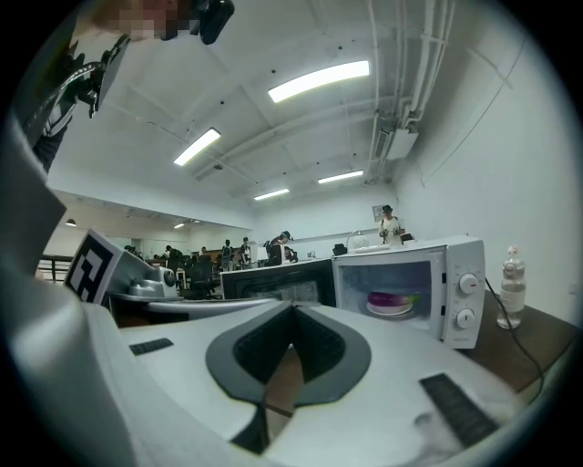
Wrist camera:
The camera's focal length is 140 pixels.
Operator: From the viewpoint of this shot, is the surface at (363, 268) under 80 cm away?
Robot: Yes
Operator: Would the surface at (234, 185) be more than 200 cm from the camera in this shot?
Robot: Yes
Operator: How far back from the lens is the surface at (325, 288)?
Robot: 43 cm
